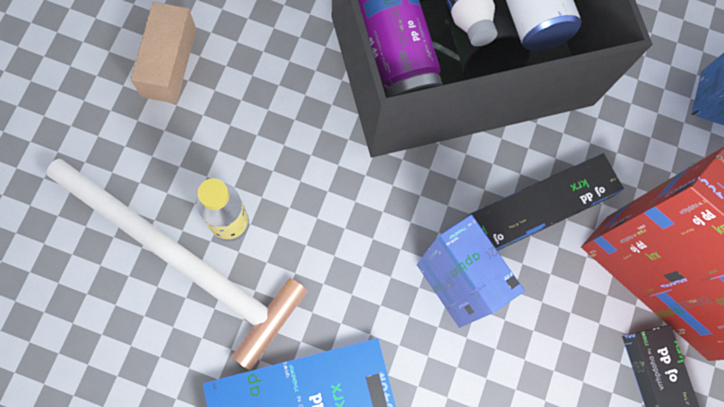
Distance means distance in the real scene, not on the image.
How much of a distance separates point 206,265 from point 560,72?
1.480ft

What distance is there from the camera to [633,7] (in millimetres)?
765

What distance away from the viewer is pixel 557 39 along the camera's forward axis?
2.589ft

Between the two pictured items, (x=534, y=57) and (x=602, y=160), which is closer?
(x=602, y=160)

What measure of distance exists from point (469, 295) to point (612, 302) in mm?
246

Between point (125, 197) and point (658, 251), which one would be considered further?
point (125, 197)

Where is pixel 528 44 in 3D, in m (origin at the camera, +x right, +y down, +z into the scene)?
(0.183, -0.176, 0.782)

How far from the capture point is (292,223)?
2.819 feet

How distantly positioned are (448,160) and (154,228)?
1.200ft

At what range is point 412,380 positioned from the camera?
32.29 inches

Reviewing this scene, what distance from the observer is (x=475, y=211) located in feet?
2.743

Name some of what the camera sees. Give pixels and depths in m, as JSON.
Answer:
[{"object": "box", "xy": [549, 202], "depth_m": 0.844}, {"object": "hammer", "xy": [189, 265], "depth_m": 0.814}]

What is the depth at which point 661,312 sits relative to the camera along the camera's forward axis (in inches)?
32.98

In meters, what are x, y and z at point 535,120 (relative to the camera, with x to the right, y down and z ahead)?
(0.222, -0.106, 0.909)

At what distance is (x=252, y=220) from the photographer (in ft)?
2.813

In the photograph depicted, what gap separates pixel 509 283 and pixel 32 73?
63.9 centimetres

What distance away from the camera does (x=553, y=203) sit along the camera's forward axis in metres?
0.844

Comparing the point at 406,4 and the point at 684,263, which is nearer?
the point at 684,263
